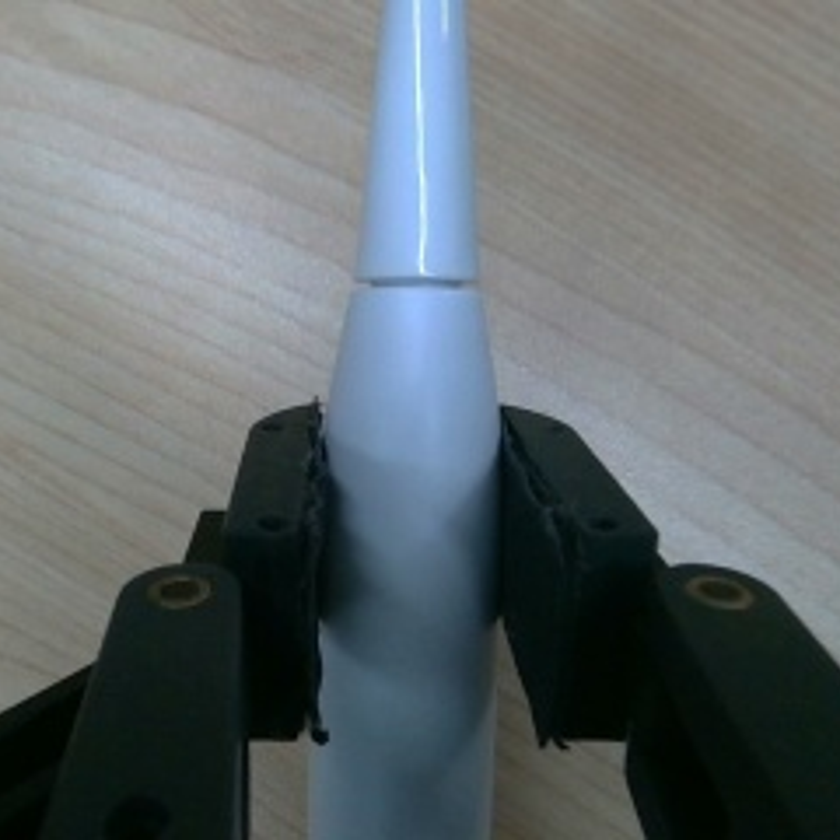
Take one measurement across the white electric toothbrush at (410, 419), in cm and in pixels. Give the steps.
Physical size: about 2.1 cm
Edges: (326, 418), (498, 422)
Size in the image = sqrt((498 - 326)^2 + (422 - 418)^2) = 172 px
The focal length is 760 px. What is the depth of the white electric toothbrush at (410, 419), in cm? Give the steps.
Distance = focal length * physical size / size in the image = 760 * 2.1 / 172 = 9.3 cm
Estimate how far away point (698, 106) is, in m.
0.140
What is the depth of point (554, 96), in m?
0.142
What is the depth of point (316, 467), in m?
0.090
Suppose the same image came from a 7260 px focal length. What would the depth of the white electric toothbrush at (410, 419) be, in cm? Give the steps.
Distance = focal length * physical size / size in the image = 7260 * 2.1 / 172 = 88.6 cm
